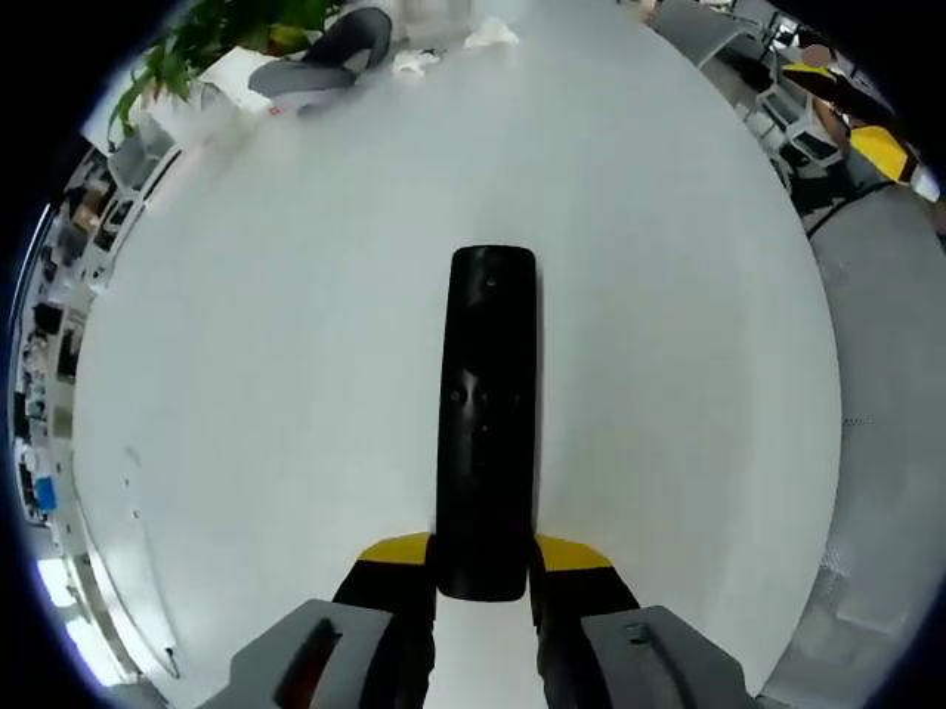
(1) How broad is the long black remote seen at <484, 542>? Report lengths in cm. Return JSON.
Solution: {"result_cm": 3.7}
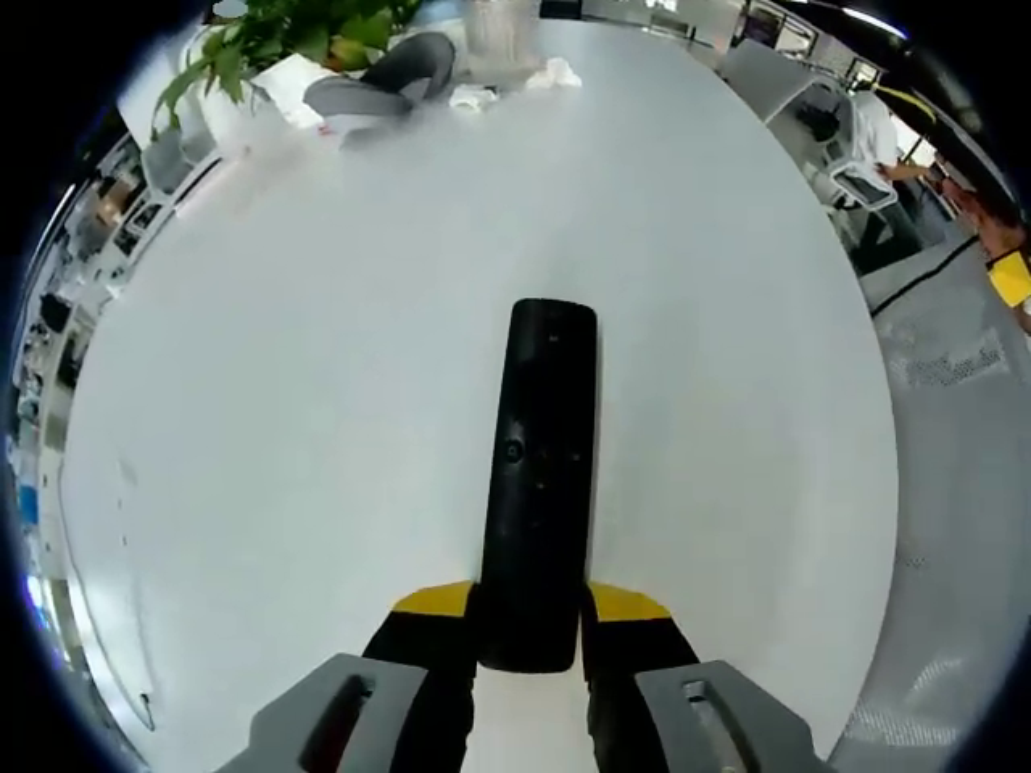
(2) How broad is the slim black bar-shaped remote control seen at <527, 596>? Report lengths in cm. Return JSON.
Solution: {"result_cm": 3.6}
